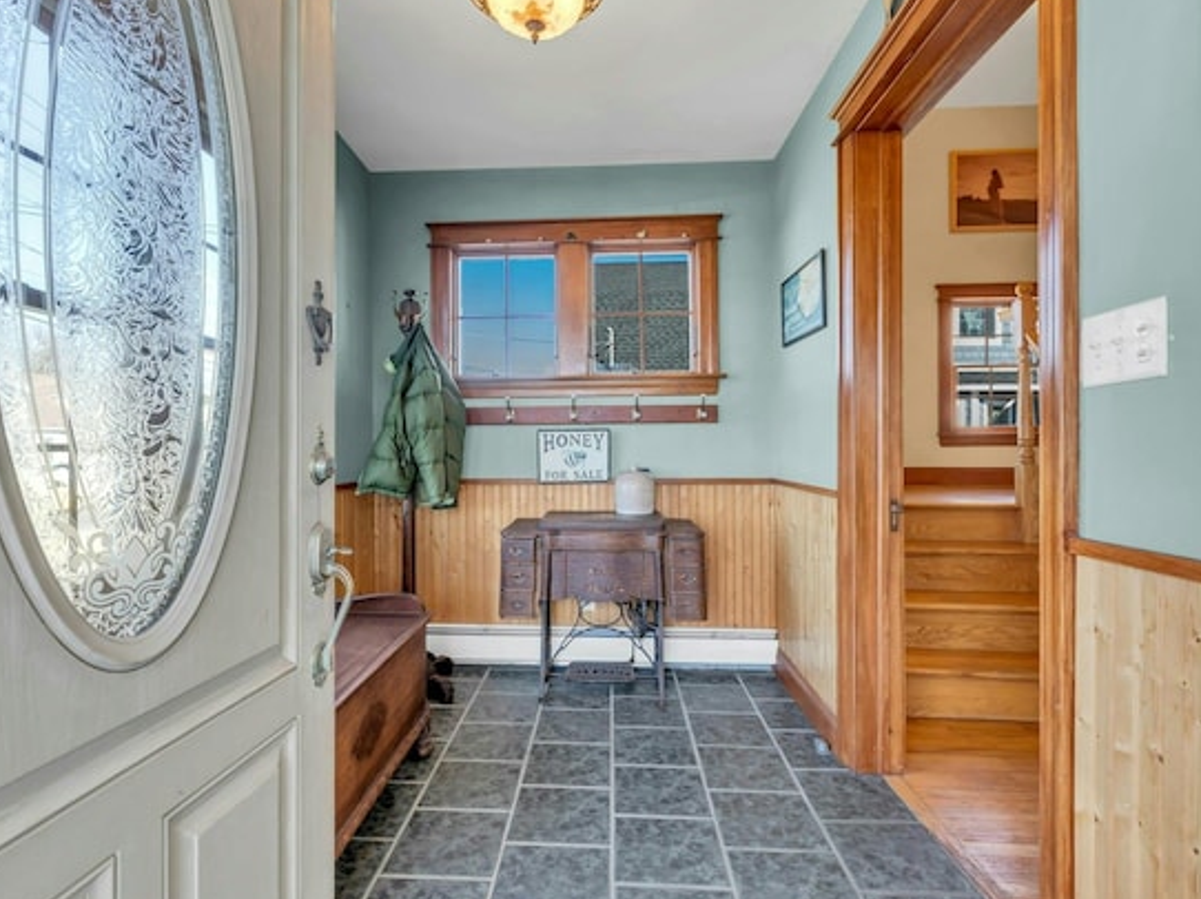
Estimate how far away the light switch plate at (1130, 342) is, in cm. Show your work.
Edges: (1166, 297), (1083, 387)
Physical size ≈ 20.9 cm
Size in pixels = √((1166 − 1083)² + (387 − 297)²) = 122 px
Focal length ≈ 610 px
Depth = focal length × physical size / size in pixels = 610 × 20.9 / 122 = 104.5 cm
